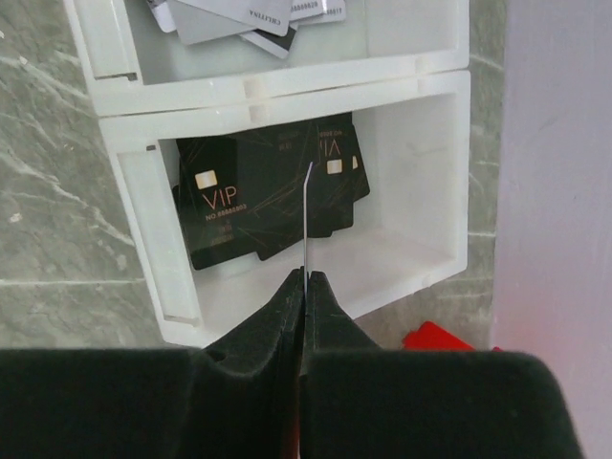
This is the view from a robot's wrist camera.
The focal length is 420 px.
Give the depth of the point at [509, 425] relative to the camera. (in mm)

Around 29 millimetres.

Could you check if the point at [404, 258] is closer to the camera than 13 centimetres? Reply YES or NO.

NO

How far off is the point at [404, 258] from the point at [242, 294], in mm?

Approximately 103 millimetres.

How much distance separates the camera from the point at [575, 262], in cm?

The depth is 33.1 centimetres.

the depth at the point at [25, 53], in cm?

The point at [25, 53] sits about 19.3 centimetres away.

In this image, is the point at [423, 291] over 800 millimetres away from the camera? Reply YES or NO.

NO

